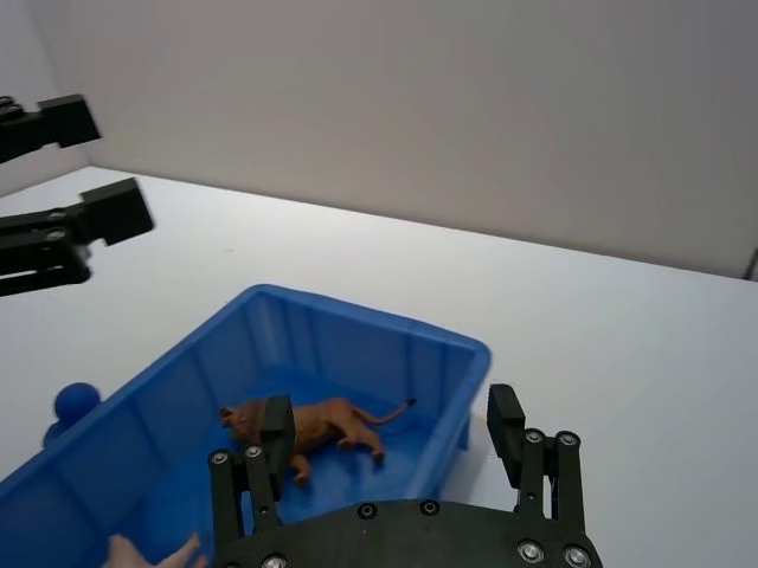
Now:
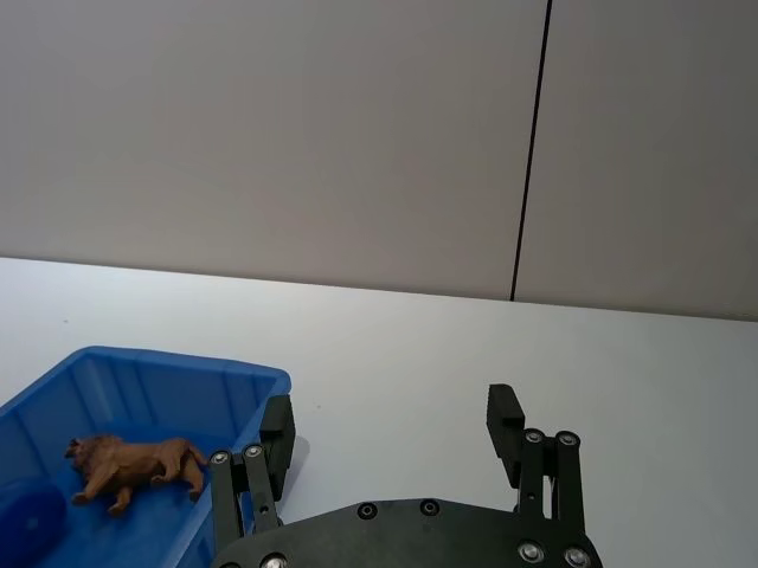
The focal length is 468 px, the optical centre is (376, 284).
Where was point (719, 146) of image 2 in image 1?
out of view
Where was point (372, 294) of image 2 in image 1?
[559, 252]
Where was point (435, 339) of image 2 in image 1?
[645, 318]
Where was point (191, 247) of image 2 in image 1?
[354, 182]
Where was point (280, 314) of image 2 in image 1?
[450, 265]
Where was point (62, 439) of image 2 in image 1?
[232, 379]
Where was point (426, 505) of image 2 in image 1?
on the gripper
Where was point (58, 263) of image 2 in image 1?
[225, 190]
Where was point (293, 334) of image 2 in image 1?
[466, 291]
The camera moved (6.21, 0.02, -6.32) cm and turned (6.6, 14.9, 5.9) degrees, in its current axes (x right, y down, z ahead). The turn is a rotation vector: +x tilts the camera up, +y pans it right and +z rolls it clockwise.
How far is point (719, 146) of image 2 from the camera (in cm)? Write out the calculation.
Same point in image 1: out of view, so can't triangulate
Depth: about 44.9 cm
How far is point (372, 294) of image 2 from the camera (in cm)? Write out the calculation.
Same point in image 1: (559, 252)
Lens distortion: small
Without the rotation = (559, 252) rotated by (-6.6, -14.9, -5.9) degrees = (428, 295)
Disparity in x = 428 - 372 = 56 px
Pixels from centre = 428 - 376 = 52 px
Depth = (focal length * move right - pixels from centre * move ahead) / disparity = (468 * 6.21 - 52 * (-6.32)) / 56 = (2906.28 - (-328.64)) / 56 = 3234.92 / 56 = 57.8 cm
